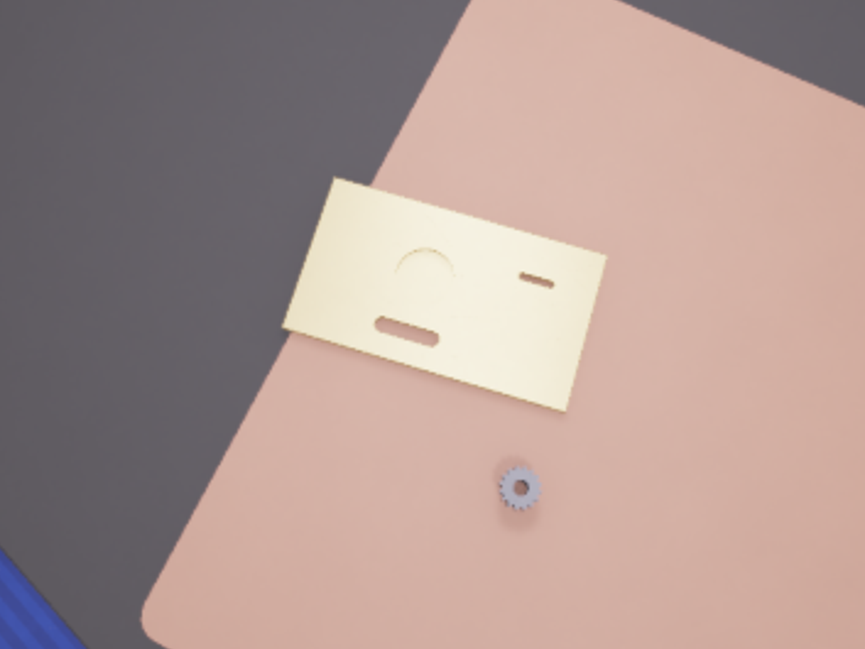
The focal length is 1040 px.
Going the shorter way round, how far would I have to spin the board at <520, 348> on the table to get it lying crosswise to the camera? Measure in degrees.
17 deg.
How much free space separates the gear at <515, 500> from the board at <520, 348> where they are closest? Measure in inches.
1.5in.
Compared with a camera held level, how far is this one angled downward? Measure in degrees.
79 deg.
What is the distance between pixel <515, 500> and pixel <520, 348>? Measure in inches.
3.6in.
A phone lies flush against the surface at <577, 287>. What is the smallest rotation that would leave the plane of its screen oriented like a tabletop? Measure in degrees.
0 deg.
